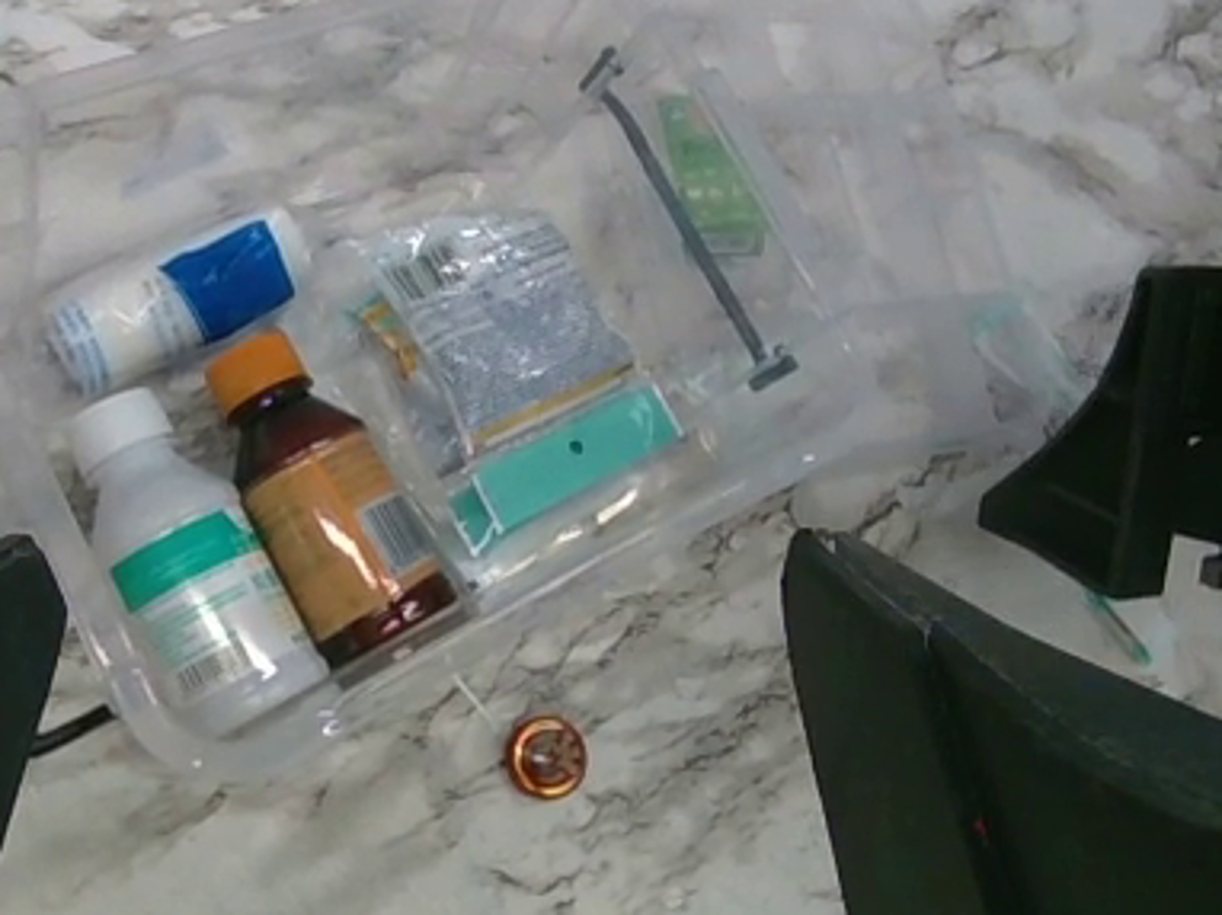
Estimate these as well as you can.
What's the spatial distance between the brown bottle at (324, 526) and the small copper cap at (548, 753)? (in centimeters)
10.9 cm.
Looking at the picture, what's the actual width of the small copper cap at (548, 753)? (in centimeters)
2.6 cm.
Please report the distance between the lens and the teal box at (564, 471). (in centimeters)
39.6 cm.
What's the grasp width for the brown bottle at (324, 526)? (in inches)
1.6 in.
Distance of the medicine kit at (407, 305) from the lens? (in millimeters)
389 mm.
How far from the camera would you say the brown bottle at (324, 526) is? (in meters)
0.359 m.
